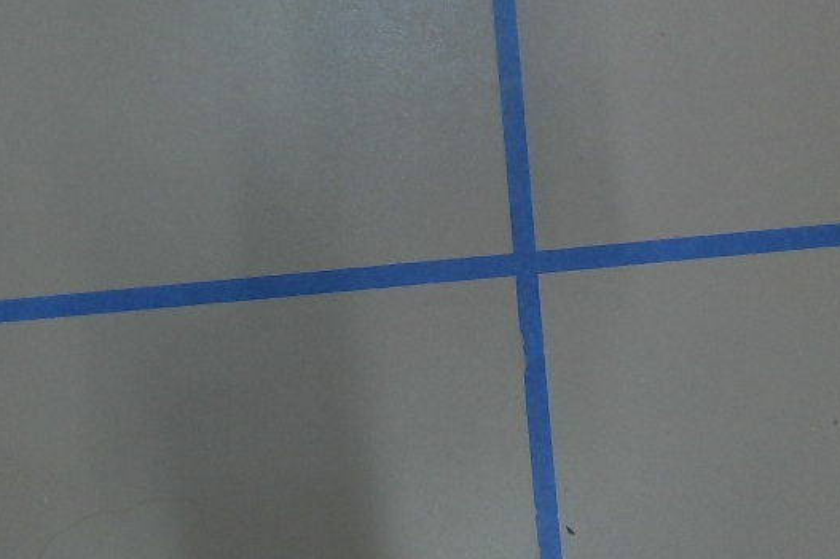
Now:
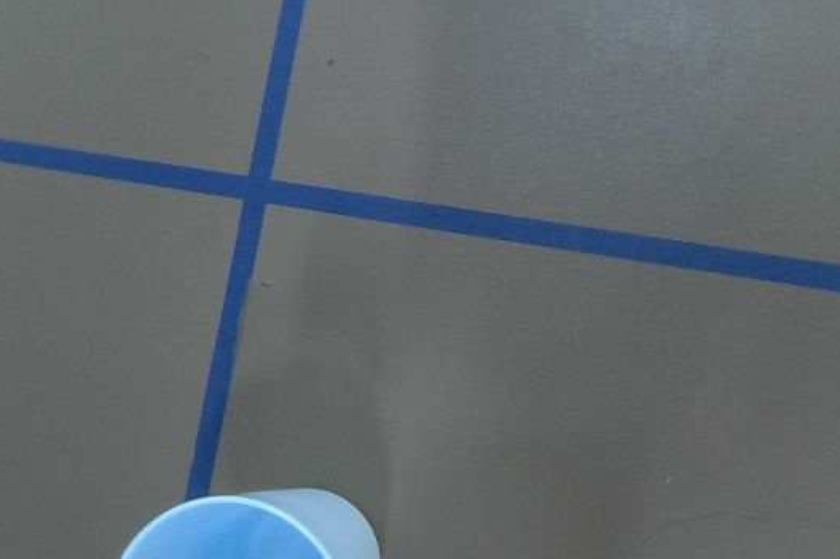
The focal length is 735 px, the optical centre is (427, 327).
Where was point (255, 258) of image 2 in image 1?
out of view
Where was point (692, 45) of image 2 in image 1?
out of view
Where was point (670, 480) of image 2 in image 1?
[42, 503]
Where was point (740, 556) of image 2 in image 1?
[113, 547]
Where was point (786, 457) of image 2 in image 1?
[125, 458]
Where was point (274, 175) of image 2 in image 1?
out of view
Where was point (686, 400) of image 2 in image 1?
[36, 435]
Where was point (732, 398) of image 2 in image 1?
[71, 423]
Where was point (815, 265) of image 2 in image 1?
[102, 297]
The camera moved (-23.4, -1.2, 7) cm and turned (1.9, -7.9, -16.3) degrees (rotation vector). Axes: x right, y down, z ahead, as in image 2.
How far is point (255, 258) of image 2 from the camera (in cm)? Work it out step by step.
Match in image 1: out of view, so can't triangulate
Depth by eye ≈ 30.5 cm
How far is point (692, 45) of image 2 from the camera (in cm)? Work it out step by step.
Match in image 1: out of view, so can't triangulate
Depth by eye ≈ 28.3 cm
